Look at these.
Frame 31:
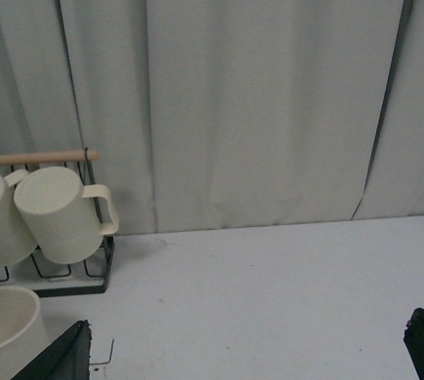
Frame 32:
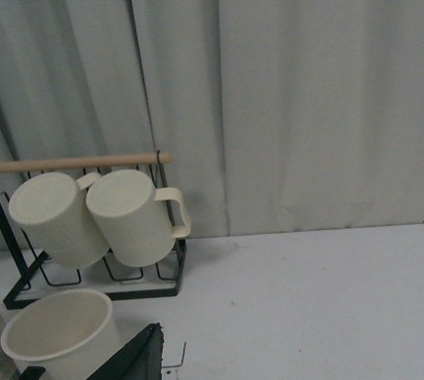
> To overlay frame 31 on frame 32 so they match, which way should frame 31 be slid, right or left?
Right
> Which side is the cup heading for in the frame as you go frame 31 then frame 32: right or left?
Right
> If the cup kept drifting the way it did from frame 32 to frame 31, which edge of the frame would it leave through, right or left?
Left
